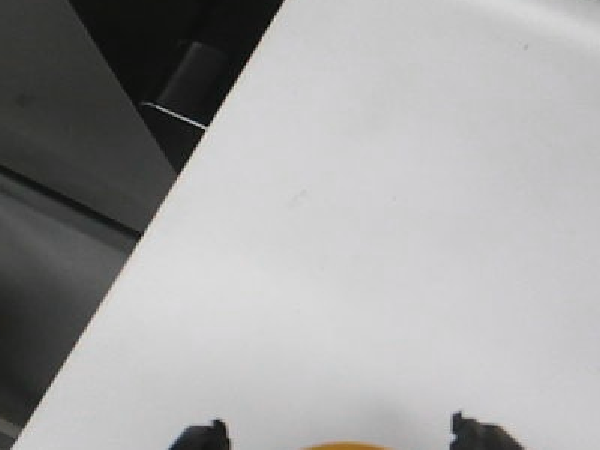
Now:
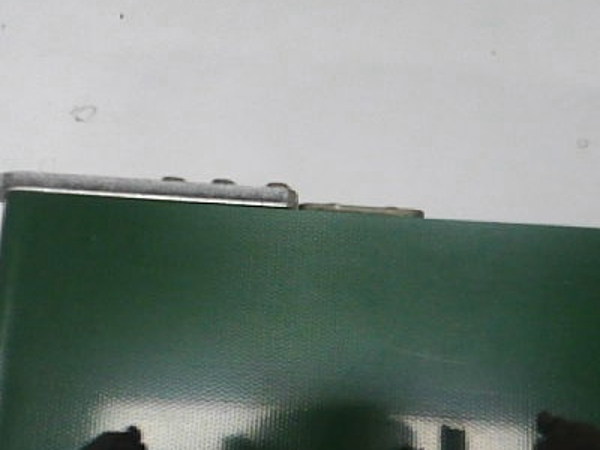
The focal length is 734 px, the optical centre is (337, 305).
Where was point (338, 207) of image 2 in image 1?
out of view
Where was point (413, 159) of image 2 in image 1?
out of view
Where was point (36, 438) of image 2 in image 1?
out of view
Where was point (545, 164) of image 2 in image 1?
out of view
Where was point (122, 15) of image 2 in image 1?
out of view
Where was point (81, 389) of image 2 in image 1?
out of view
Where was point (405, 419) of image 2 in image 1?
out of view
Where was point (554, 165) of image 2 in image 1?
out of view
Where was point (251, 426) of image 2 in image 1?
out of view
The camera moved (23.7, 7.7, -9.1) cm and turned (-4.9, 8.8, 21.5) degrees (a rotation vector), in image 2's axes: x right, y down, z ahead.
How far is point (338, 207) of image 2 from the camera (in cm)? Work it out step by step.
Same point in image 1: out of view, so can't triangulate
Depth by eye ≈ 19.2 cm
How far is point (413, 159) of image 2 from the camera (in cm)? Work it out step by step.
Same point in image 1: out of view, so can't triangulate
Depth by eye ≈ 26.5 cm
